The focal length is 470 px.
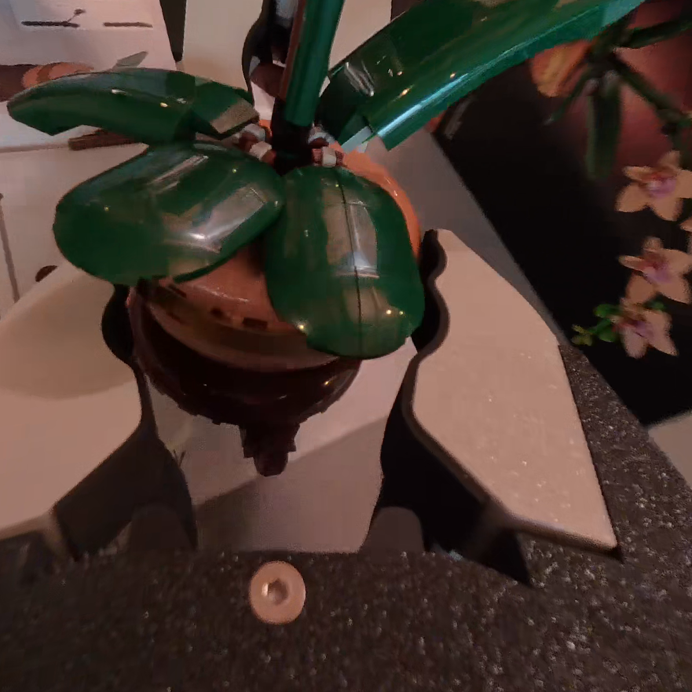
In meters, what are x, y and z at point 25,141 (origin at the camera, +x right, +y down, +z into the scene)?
(-0.167, -0.106, 0.207)

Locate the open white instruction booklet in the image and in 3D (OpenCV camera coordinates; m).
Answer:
(28, 207), at (-0.152, -0.066, 0.195)

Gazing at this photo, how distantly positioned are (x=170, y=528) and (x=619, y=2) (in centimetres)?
12.7

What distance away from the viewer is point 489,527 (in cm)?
6.9

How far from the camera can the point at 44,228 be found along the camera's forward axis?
195mm

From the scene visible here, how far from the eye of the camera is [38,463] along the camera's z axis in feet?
0.209

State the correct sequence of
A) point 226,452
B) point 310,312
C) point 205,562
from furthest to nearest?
point 226,452 > point 310,312 > point 205,562

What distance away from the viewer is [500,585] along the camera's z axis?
0.058 m

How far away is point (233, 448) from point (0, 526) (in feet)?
0.438

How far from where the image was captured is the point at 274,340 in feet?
0.305

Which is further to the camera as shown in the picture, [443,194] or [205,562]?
[443,194]

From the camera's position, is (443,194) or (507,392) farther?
(443,194)

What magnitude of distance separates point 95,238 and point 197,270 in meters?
0.017

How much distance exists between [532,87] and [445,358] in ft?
0.843

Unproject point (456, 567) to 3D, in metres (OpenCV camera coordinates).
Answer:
(0.011, 0.023, 0.058)

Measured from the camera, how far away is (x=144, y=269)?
0.070 m

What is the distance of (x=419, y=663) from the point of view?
52mm

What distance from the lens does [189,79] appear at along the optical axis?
0.100 metres
